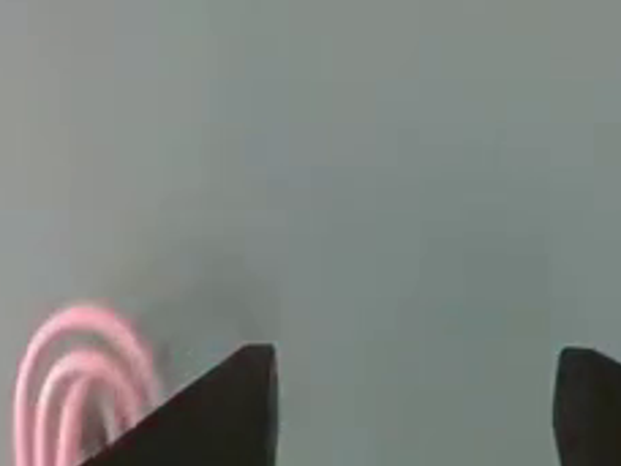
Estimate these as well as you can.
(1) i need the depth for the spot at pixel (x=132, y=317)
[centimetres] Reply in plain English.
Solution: Roughly 20.6cm from the viewpoint.
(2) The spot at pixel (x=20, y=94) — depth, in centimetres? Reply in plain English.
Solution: It's roughly 21.2cm from the lens.
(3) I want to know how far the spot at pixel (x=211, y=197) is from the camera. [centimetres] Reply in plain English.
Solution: That's 19.9cm.
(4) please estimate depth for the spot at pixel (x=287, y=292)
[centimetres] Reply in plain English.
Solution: I'd say 19.5cm.
